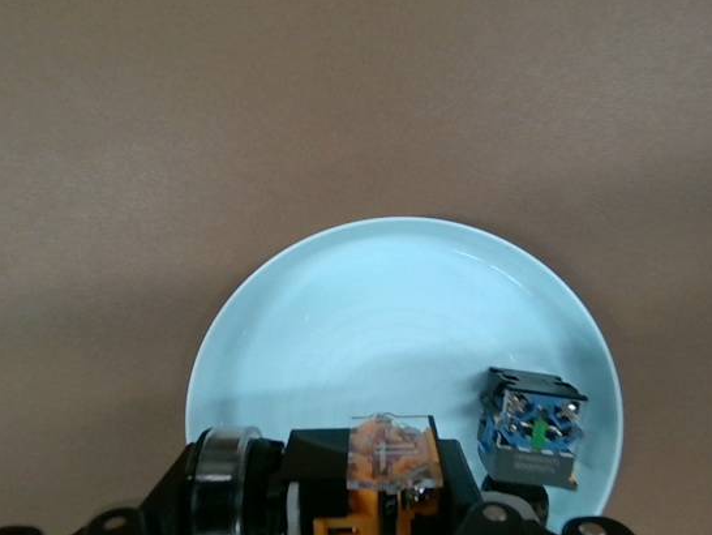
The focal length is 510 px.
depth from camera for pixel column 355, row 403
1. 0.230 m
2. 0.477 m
1.
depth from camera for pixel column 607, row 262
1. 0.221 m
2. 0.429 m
1.
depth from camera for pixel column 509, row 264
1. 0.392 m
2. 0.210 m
2.
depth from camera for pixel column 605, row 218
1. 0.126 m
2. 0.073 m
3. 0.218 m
3.
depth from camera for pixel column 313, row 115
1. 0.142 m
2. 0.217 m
2.
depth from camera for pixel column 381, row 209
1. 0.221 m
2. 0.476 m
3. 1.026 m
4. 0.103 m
1.
